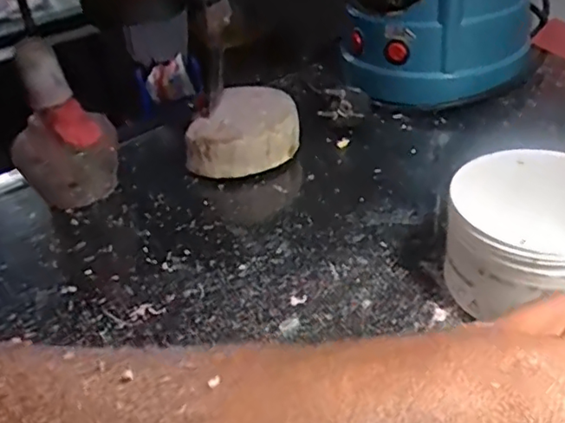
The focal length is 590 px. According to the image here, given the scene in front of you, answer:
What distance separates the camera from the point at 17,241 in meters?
0.423

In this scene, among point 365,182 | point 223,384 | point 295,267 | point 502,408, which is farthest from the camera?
point 365,182

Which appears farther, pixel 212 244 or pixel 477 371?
pixel 212 244

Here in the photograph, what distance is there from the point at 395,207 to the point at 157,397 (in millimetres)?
245

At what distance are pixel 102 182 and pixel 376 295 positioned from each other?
0.230 meters

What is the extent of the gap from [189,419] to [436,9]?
1.243ft

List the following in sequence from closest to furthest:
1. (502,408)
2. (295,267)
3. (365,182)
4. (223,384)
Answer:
(502,408), (223,384), (295,267), (365,182)

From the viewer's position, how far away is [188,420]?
19.8 cm

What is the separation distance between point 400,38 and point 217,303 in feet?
0.910

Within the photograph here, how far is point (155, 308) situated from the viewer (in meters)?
0.350

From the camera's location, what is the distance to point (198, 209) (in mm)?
431

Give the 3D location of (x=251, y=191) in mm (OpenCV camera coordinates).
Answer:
(-23, -15, 446)

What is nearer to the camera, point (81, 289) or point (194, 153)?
point (81, 289)

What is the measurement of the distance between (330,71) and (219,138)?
0.196 meters

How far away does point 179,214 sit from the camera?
42.8cm

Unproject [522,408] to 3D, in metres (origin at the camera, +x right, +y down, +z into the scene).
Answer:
(0.067, 0.055, 0.166)

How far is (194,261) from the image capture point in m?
0.383

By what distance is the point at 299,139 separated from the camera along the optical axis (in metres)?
0.475

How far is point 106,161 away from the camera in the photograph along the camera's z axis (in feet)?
1.438

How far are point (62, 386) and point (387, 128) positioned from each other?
1.155 feet

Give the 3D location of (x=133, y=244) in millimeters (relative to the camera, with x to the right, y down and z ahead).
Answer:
(-102, 23, 406)

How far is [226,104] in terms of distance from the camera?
47.0cm
